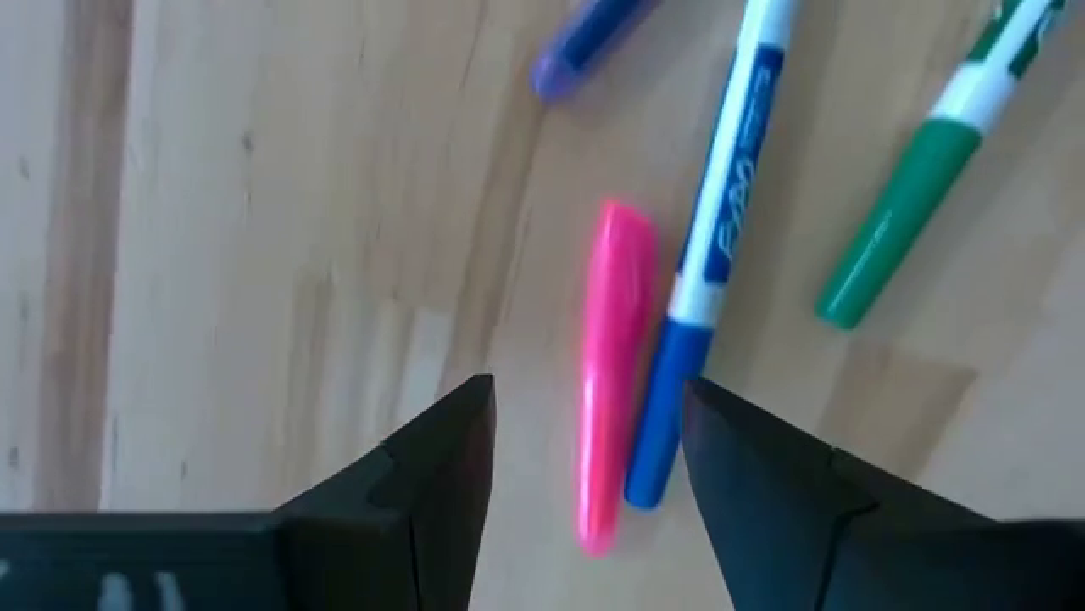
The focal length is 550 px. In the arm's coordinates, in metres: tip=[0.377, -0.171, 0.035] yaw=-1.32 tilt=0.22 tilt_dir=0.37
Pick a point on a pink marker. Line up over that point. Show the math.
Pink marker: at (606, 367)
Where the gripper would land: (591, 379)
Offset right in the image ≈ 0.004 m
Offset up in the image ≈ 0.003 m
Image right, in the arm's axes = (cos(yaw), sin(yaw)) = (cos(-1.32), sin(-1.32)) = (0.248, -0.969)
Image up, in the arm's axes = (-sin(yaw), cos(yaw)) = (0.969, 0.248)
Move = offset right × image right + offset up × image up = 0.004 × (0.248, -0.969) + 0.003 × (0.969, 0.248) = (0.004, -0.003) m
New position = tip + move = (0.377, -0.171) + (0.004, -0.003) = (0.381, -0.174) m
Length of the move = √(0.004² + (-0.003)²) = 0.005 m
Lined up to begin with (within 0.02 m)? 0.005 < 0.02, so yes
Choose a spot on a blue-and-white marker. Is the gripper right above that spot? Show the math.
Blue-and-white marker: at (712, 255)
Where the gripper would land: (591, 379)
Offset right in the image ≈ 0.025 m
Offset up in the image ≈ 0.030 m
Image right, in the arm's axes = (cos(yaw), sin(yaw)) = (cos(-1.32), sin(-1.32)) = (0.248, -0.969)
Image up, in the arm's axes = (-sin(yaw), cos(yaw)) = (0.969, 0.248)
Move = offset right × image right + offset up × image up = 0.025 × (0.248, -0.969) + 0.030 × (0.969, 0.248) = (0.035, -0.017) m
New position = tip + move = (0.377, -0.171) + (0.035, -0.017) = (0.412, -0.188) m
Length of the move = √(0.035² + (-0.017)²) = 0.039 m
Lined up (within 0.02 m)? 0.039 ≥ 0.02, so no
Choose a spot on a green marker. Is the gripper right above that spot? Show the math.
Green marker: at (924, 214)
Where the gripper would land: (591, 379)
Offset right in the image ≈ 0.071 m
Offset up in the image ≈ 0.039 m
Image right, in the arm's axes = (cos(yaw), sin(yaw)) = (cos(-1.32), sin(-1.32)) = (0.248, -0.969)
Image up, in the arm's axes = (-sin(yaw), cos(yaw)) = (0.969, 0.248)
Move = offset right × image right + offset up × image up = 0.071 × (0.248, -0.969) + 0.039 × (0.969, 0.248) = (0.055, -0.059) m
New position = tip + move = (0.377, -0.171) + (0.055, -0.059) = (0.432, -0.230) m
Length of the move = √(0.055² + (-0.059)²) = 0.081 m
Lined up (within 0.02 m)? 0.081 ≥ 0.02, so no
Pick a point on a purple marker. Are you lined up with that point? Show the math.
Purple marker: at (584, 41)
Where the gripper would land: (591, 379)
Offset right in the image ≈ -0.003 m
Offset up in the image ≈ 0.074 m
Image right, in the arm's axes = (cos(yaw), sin(yaw)) = (cos(-1.32), sin(-1.32)) = (0.248, -0.969)
Image up, in the arm's axes = (-sin(yaw), cos(yaw)) = (0.969, 0.248)
Move = offset right × image right + offset up × image up = -0.003 × (0.248, -0.969) + 0.074 × (0.969, 0.248) = (0.071, 0.021) m
New position = tip + move = (0.377, -0.171) + (0.071, 0.021) = (0.448, -0.150) m
Length of the move = √(0.071² + 0.021²) = 0.074 m
Lined up (within 0.02 m)? 0.074 ≥ 0.02, so no
